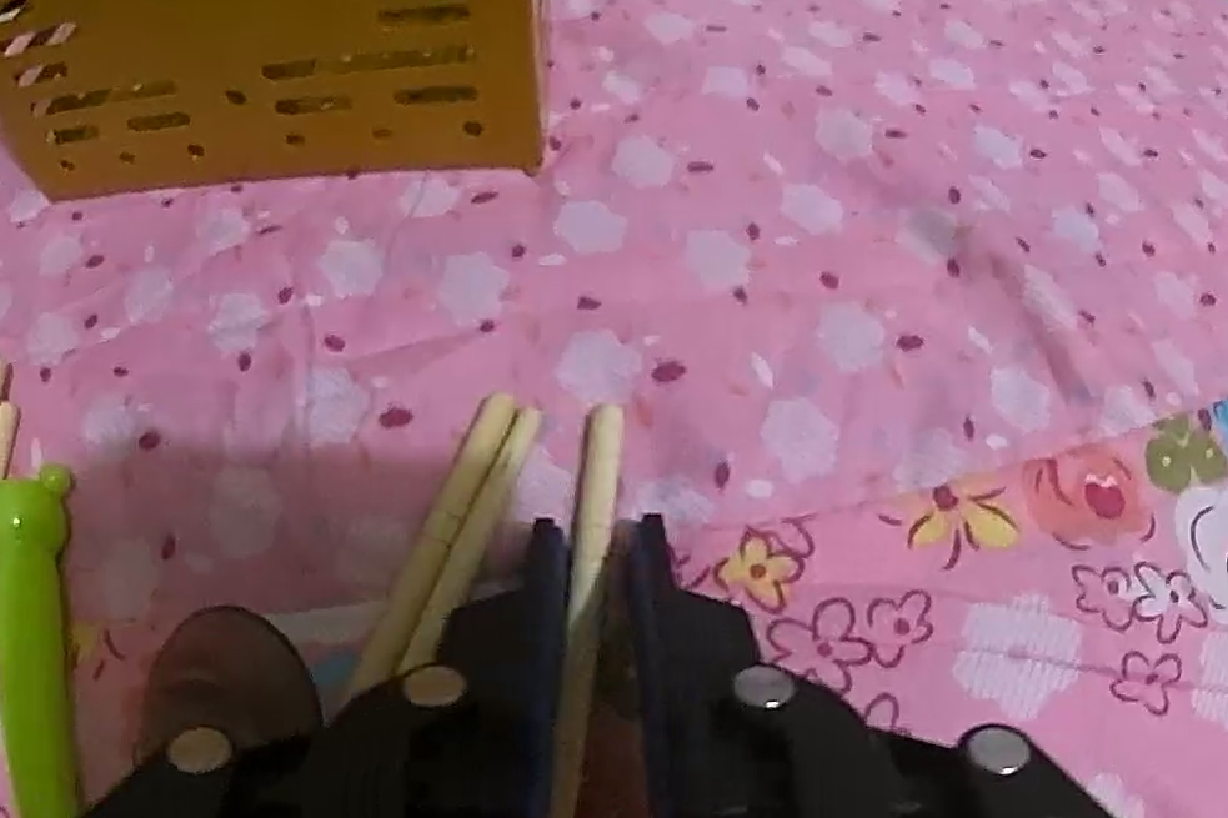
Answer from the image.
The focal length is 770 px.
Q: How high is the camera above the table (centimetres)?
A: 12
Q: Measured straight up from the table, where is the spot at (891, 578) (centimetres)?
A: 0
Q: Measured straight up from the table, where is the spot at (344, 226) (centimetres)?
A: 0
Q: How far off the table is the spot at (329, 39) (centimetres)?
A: 4
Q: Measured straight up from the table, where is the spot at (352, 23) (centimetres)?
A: 4
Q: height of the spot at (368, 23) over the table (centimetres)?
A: 4
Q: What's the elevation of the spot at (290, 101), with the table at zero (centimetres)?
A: 2
